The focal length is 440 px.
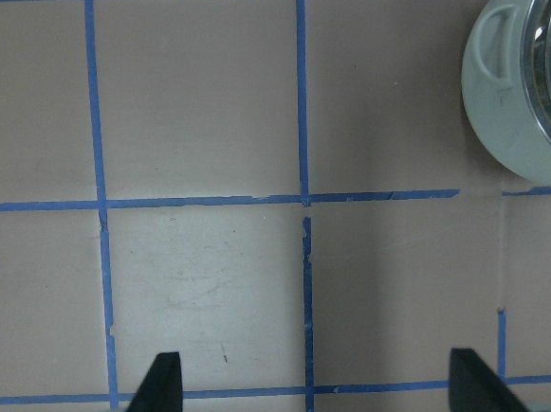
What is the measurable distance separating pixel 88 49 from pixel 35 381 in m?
0.403

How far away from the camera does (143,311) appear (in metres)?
0.528

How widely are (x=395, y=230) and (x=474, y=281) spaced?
0.117 m

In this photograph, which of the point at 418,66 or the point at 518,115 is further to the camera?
the point at 418,66

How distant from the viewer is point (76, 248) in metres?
0.521

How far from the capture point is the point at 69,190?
1.687ft

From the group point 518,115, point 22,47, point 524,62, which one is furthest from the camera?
point 22,47

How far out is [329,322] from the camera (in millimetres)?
536

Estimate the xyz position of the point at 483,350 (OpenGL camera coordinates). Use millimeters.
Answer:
(258, -180, -544)

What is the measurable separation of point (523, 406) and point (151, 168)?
1.518 feet

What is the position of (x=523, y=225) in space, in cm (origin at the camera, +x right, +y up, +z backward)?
(30.0, -2.4, -52.8)

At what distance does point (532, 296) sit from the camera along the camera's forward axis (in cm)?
53.8

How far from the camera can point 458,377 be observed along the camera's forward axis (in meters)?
0.137

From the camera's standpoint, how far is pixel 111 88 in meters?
0.504

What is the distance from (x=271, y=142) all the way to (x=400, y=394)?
0.351 m

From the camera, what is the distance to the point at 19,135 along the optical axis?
19.98 inches

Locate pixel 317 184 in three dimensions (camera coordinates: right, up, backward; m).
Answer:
(0.049, 0.026, -0.519)

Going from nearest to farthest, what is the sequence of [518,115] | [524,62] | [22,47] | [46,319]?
[524,62] → [518,115] → [22,47] → [46,319]

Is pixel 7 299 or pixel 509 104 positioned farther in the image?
pixel 7 299

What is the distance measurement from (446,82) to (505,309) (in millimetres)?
286

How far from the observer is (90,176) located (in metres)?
0.513

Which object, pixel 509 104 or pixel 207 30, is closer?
pixel 509 104

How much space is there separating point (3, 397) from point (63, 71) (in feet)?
1.316
